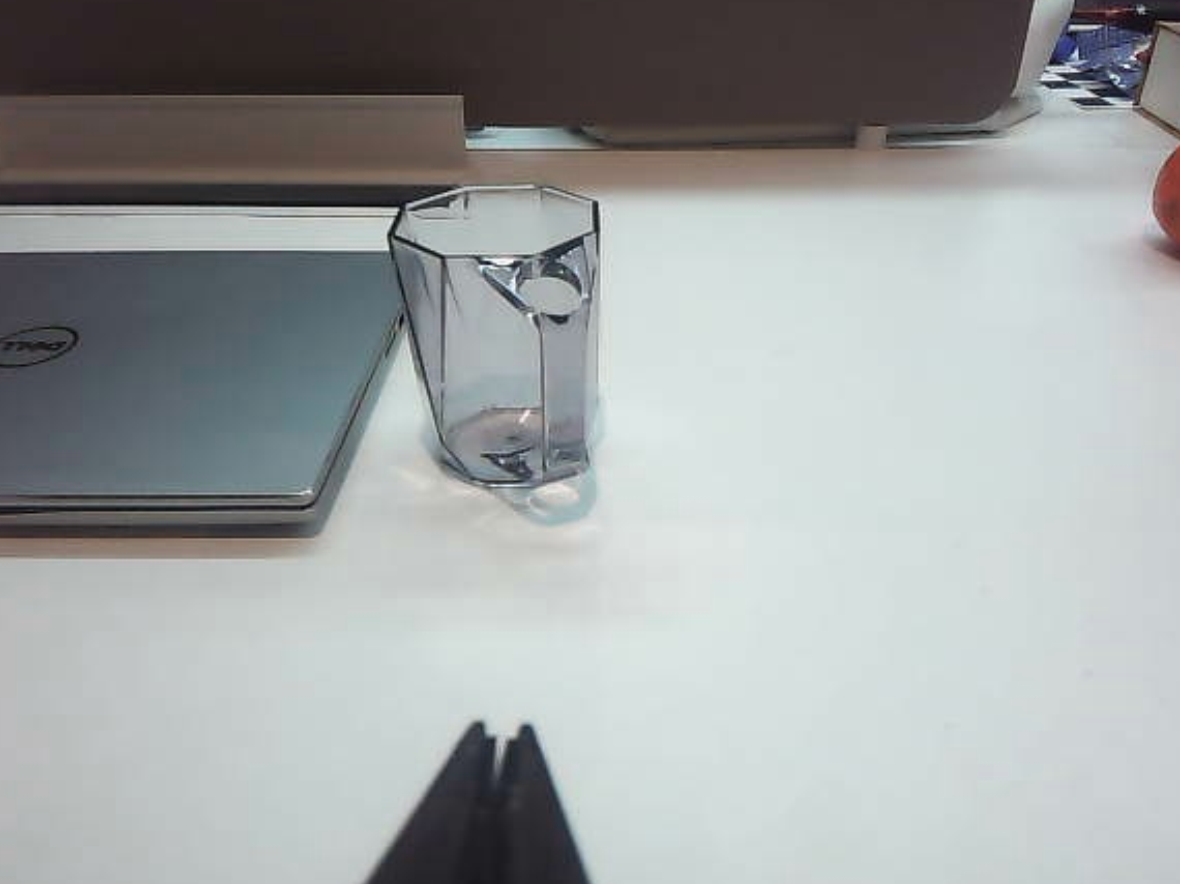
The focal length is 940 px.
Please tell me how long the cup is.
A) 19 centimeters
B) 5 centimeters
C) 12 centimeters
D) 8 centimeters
C
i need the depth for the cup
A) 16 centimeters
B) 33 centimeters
B
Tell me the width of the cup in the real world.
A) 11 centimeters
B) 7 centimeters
B
